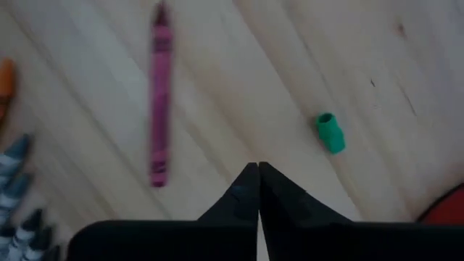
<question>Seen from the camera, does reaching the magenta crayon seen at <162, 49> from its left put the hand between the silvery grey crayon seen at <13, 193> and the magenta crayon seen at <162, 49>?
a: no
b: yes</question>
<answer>b</answer>
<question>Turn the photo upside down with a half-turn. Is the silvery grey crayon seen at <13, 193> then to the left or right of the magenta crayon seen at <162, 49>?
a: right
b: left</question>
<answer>a</answer>
